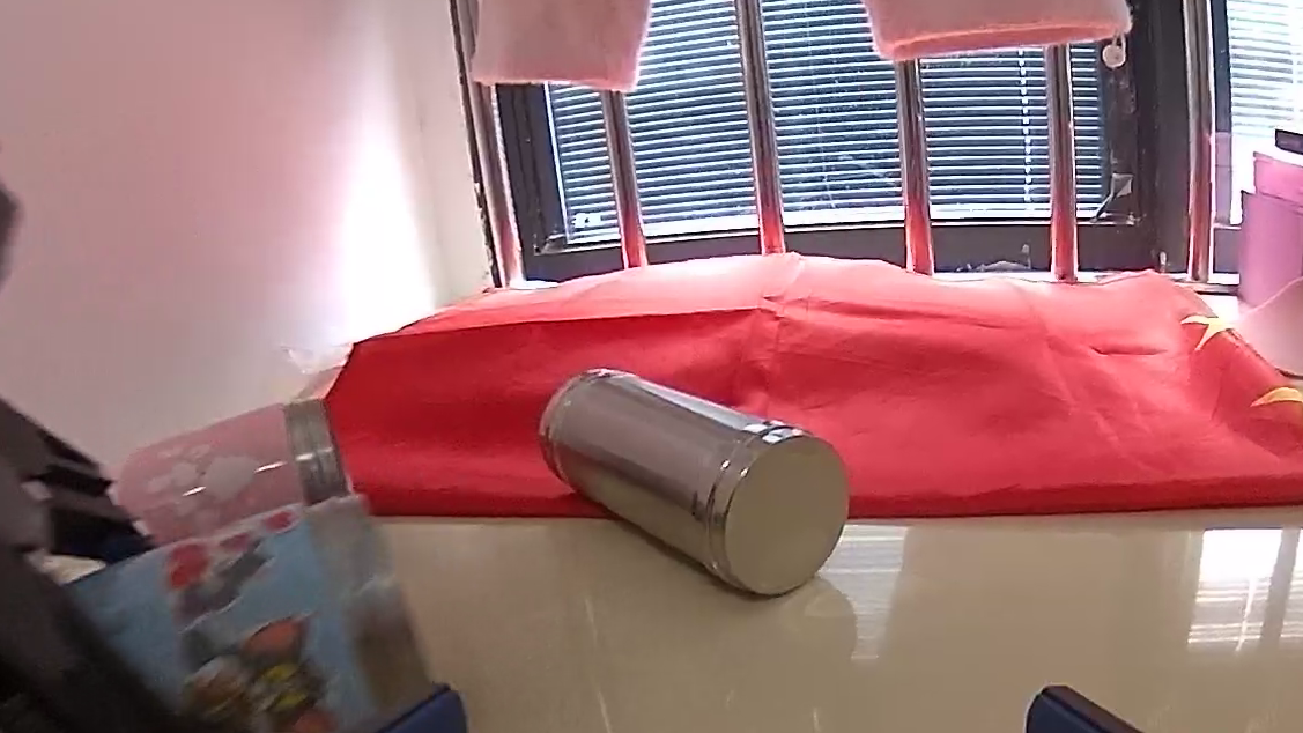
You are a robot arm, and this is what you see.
**How wide must the gripper open to fit around the steel flask in centimetres? Leave out the unit.**
6.2

**In terms of distance to the camera, which is greater: the red cloth or the pink cup at 228,465?**
red cloth

**How far apart, point to point, are the pink cup at 228,465 and the steel flask at 702,483 in centimetres? Leave out the unit.**
21.9

**What's the distance between the red cloth at 979,395 and the sticker-covered blue cup at 284,623 in centimetres? Leave out the unit.**
38.0

